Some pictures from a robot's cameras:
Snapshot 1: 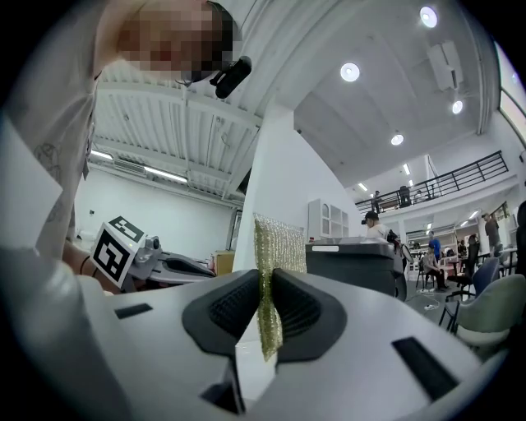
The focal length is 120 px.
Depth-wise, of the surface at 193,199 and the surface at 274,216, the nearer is the surface at 274,216.
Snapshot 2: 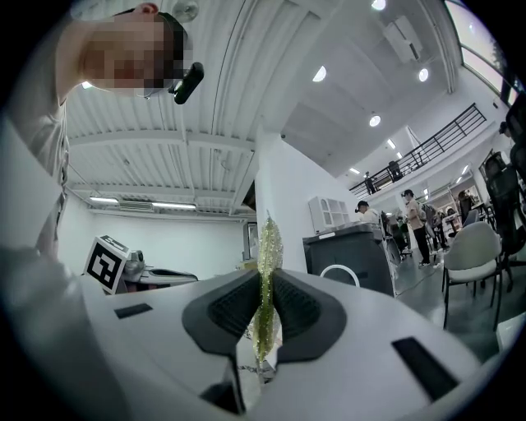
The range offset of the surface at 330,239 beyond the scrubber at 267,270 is 0.72 metres.
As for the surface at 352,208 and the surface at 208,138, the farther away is the surface at 352,208.
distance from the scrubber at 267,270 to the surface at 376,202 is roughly 6.09 metres
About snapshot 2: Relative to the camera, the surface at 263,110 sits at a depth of 1.38 metres.
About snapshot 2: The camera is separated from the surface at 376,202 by 4.13 metres.
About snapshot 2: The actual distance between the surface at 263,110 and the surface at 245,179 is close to 1.30 metres.
